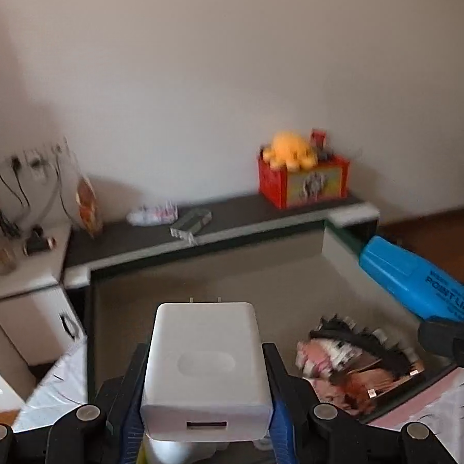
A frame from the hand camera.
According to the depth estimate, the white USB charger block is 9 cm from the camera.
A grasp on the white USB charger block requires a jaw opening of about 4 cm.
